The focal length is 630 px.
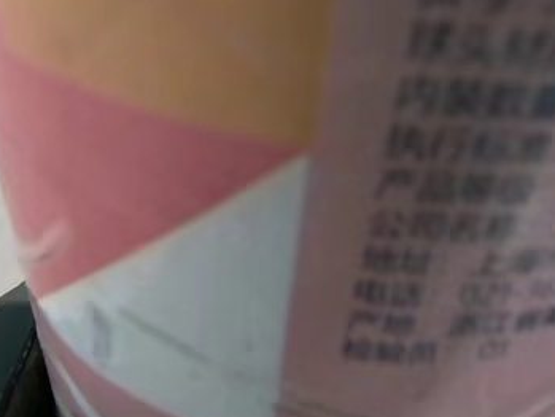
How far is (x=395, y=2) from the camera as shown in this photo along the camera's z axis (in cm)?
3.9

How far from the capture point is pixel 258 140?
1.70 inches

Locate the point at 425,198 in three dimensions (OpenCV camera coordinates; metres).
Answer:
(0.010, -0.001, 0.045)

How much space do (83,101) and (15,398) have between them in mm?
33

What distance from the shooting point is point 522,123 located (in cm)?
4.3

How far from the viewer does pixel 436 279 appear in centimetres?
4.8

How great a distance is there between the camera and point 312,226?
4.6 cm

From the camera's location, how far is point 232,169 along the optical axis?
0.045m

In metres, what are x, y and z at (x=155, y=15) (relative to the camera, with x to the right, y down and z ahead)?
(-0.008, -0.013, 0.041)

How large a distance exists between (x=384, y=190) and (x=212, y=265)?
0.56 inches

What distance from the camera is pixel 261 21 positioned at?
0.040 meters

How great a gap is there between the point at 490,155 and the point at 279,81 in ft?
0.051

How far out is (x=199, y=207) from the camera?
4.6 centimetres

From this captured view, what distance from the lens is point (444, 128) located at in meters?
0.043

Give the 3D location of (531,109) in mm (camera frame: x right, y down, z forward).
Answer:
(17, -7, 43)

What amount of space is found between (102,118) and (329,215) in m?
0.018
